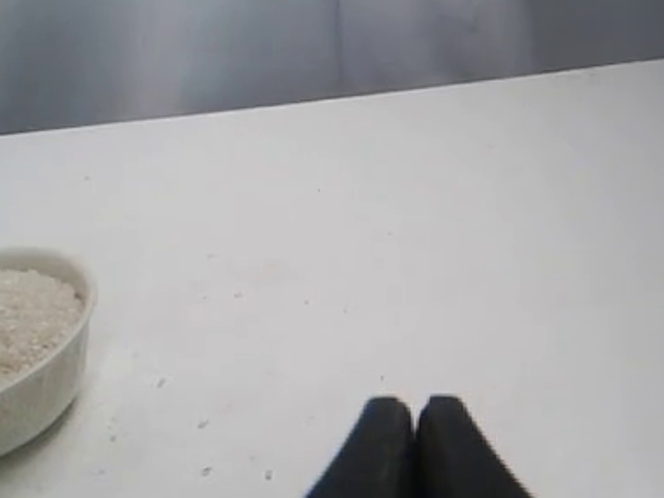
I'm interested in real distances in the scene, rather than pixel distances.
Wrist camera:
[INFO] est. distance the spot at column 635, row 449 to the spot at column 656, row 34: 60 cm
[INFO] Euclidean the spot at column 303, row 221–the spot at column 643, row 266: 20 cm
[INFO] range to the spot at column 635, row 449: 34 cm
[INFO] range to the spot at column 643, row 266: 44 cm
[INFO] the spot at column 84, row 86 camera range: 94 cm
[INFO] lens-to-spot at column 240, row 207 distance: 56 cm
